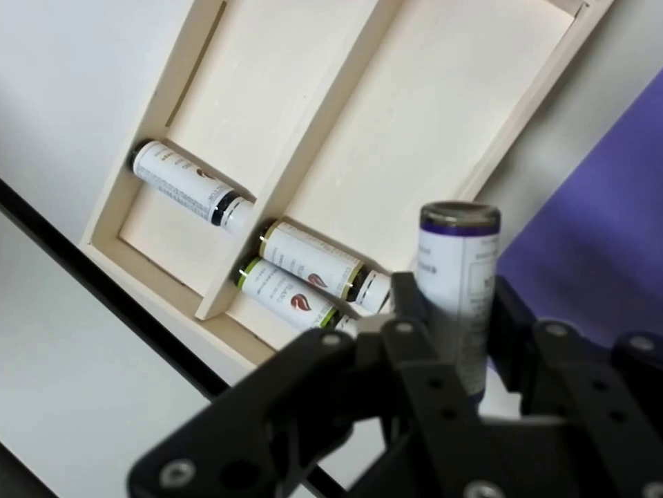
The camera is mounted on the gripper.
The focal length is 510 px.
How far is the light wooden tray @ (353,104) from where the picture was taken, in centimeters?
28.4 cm
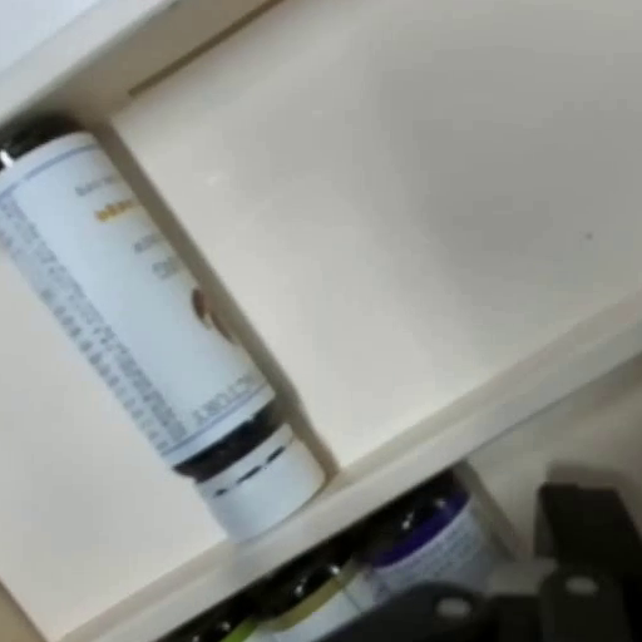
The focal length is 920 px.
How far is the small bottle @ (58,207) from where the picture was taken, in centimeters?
15.5 cm
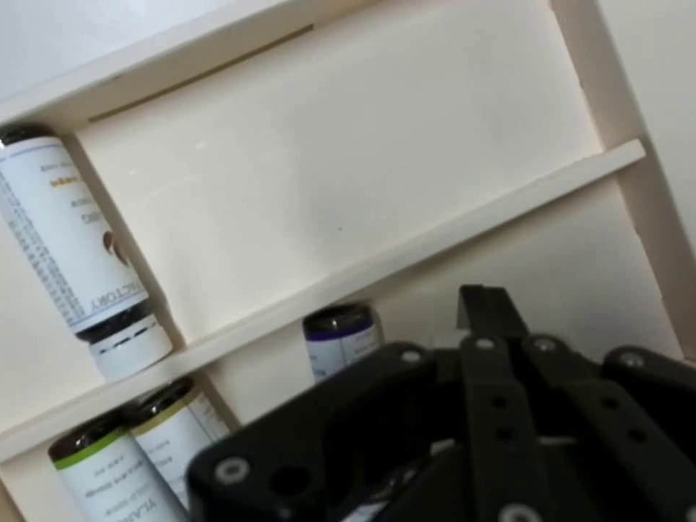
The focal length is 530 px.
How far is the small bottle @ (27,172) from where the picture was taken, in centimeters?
15.5 cm
